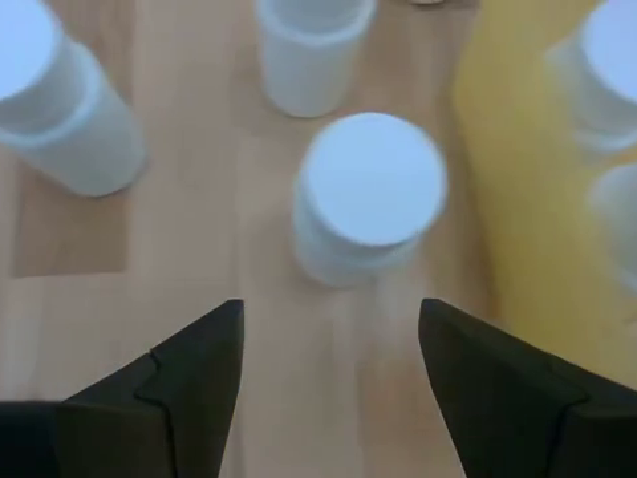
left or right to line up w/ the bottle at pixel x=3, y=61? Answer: left
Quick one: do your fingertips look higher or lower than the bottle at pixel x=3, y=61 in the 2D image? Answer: lower
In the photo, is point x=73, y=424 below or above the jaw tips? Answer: below
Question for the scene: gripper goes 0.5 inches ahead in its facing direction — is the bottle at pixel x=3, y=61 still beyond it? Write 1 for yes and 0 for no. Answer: 1
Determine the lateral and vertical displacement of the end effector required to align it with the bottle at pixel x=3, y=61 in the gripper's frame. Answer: 3.4 inches to the left / 2.4 inches up
